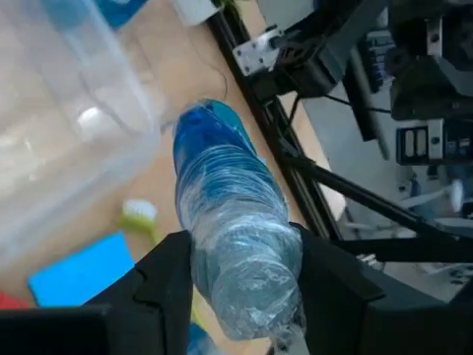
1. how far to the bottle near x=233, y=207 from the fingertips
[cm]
That's about 1.9 centimetres.
